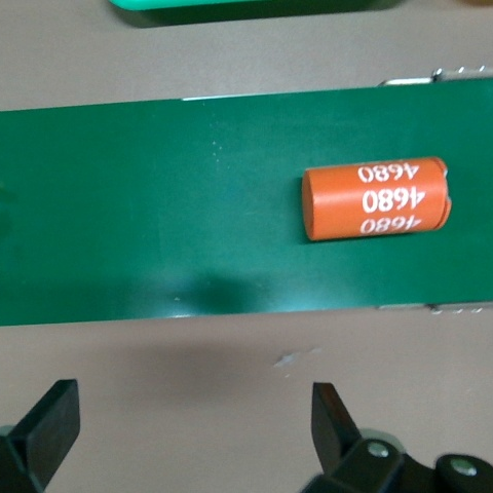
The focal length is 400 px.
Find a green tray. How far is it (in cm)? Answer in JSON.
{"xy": [144, 210], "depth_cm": 27.2}
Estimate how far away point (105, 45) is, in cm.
32.5
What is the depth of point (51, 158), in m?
0.269
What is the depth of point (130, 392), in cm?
36.6
